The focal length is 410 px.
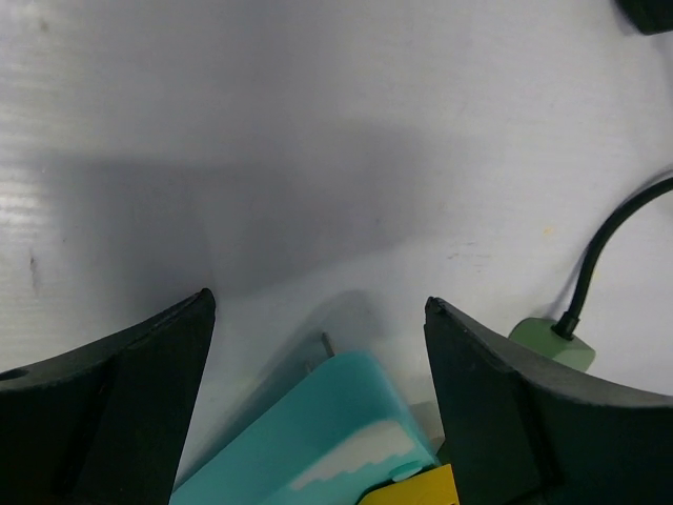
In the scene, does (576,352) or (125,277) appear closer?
(125,277)

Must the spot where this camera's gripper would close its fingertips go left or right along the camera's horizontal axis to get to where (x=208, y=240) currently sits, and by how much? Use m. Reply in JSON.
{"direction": "left", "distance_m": 0.037}

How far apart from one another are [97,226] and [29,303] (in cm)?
3.3

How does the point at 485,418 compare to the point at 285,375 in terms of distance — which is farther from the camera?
the point at 285,375

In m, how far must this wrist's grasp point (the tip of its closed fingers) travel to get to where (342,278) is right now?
0.026

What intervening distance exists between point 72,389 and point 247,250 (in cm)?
8.3

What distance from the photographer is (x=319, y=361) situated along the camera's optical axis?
0.627 ft

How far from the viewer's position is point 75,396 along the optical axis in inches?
2.79

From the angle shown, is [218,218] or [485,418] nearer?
[485,418]

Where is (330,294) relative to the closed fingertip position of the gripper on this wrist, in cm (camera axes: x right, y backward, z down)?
(0.4, -2.5, -0.1)

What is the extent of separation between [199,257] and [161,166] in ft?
0.110

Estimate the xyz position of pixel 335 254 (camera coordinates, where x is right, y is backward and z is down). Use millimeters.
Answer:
(0, -165, 0)

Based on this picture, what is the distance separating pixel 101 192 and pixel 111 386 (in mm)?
63

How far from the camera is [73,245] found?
123 millimetres

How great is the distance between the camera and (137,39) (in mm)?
106

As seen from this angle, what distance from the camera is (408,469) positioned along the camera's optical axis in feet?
0.605

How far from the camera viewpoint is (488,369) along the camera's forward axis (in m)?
0.087

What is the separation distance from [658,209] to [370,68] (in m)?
0.222

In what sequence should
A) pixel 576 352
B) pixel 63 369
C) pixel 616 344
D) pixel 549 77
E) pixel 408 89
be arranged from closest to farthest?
pixel 63 369 → pixel 408 89 → pixel 549 77 → pixel 576 352 → pixel 616 344

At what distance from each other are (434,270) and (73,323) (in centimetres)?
14.7

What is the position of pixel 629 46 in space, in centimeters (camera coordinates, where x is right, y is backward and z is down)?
(12.8, -17.6, -9.0)

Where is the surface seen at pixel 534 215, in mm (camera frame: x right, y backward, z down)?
(100, -204, -20)

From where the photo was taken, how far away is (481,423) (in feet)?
0.300

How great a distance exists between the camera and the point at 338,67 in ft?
0.427

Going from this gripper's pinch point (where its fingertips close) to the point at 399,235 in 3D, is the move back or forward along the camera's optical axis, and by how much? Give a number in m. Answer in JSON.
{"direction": "forward", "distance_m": 0.025}

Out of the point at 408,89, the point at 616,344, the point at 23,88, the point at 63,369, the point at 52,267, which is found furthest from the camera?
the point at 616,344

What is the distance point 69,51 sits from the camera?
0.101m
